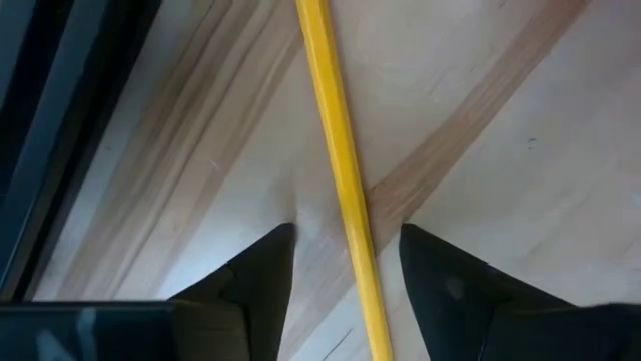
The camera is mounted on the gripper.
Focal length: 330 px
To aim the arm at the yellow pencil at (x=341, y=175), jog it 0.5 centimetres to the left and 2.4 centimetres up.
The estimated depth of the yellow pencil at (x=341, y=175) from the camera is 9.9 centimetres.
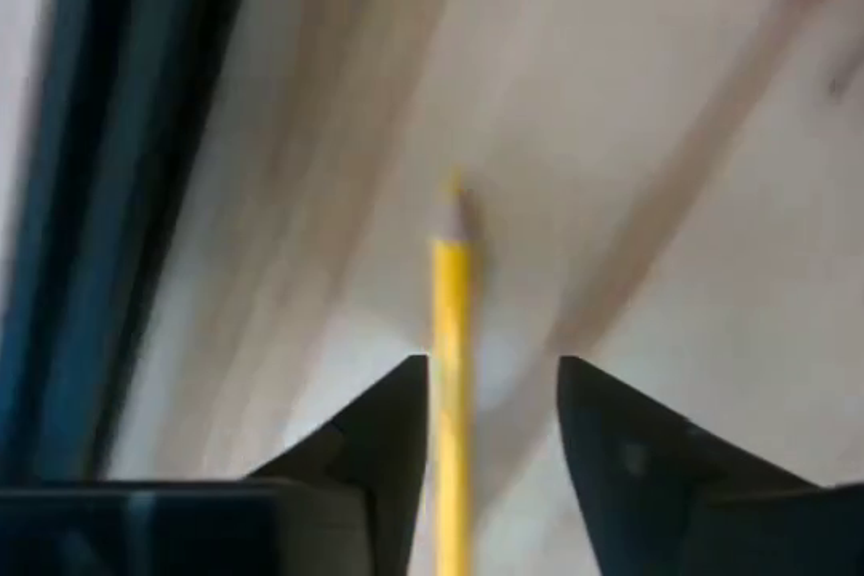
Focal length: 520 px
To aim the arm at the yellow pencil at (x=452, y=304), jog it 1.1 centimetres to the left and 1.4 centimetres up.
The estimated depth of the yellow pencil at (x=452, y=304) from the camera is 11.3 centimetres.
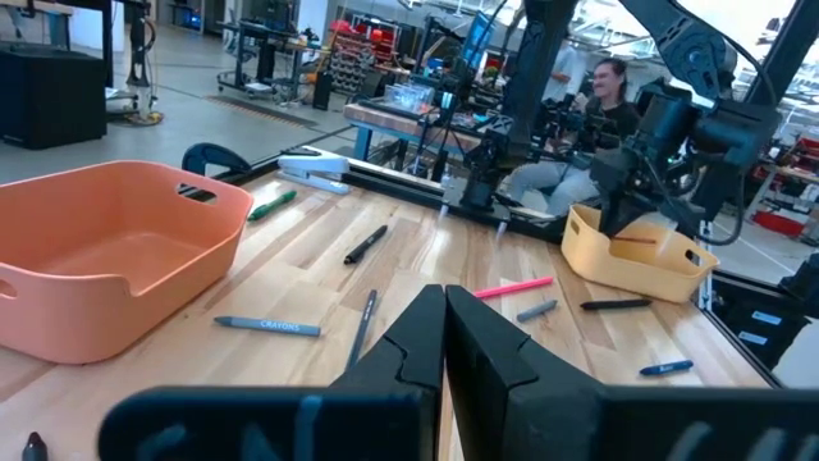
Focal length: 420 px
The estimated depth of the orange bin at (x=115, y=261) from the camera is 38.1 centimetres.
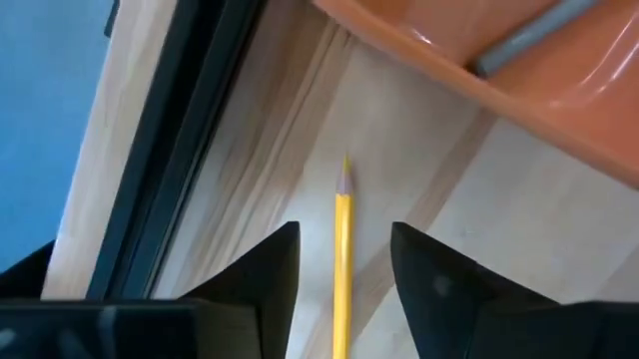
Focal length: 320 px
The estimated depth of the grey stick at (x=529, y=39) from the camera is 11.2 centimetres.
